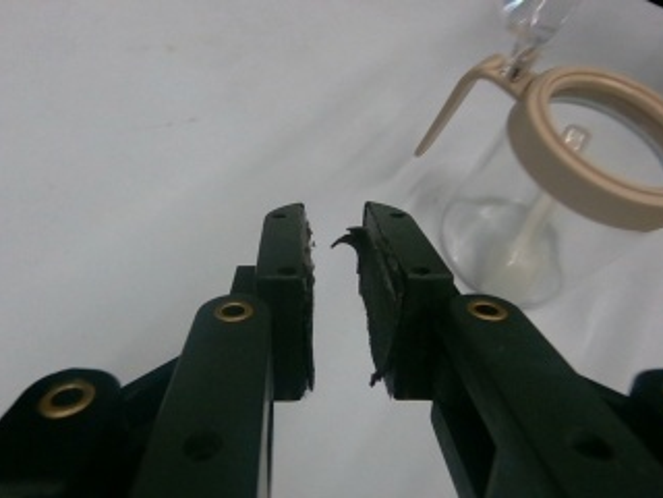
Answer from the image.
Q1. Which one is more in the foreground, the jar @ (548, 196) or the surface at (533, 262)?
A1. The jar @ (548, 196).

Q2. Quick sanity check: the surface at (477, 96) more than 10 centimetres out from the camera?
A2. Yes.

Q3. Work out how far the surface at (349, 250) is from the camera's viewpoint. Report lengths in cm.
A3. ~24.1 centimetres.

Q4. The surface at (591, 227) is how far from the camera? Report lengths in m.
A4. ~0.192 metres.

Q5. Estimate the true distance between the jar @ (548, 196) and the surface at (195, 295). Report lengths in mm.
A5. ~159 millimetres.

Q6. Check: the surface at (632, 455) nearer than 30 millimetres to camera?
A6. No.

